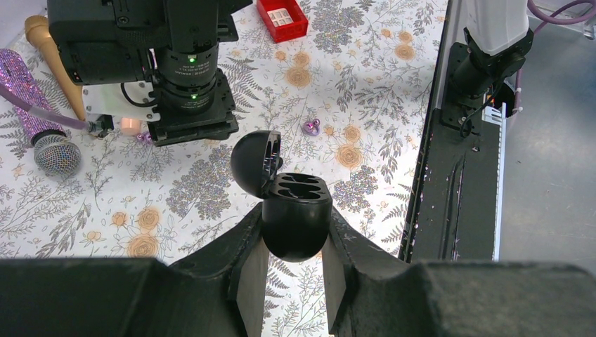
Query: How far does the camera sit from the spot at (460,19) (cm)? Digits only.
Result: 63.3
Query: Give me the range from the camera to the spot at (499,240). Report lengths in cm. Digits only.
Result: 45.0
Query: the camera and the spot at (351,191) more than 90 cm apart? Write 1 for yes and 0 for no.
Result: 0
Query: Compute the depth of the spot at (221,229) in camera coordinates. Report lengths in cm. Digits only.
Result: 42.0
Query: From the camera's point of view, which is nearer: the spot at (256,267) or the spot at (92,208)?
Result: spot at (256,267)
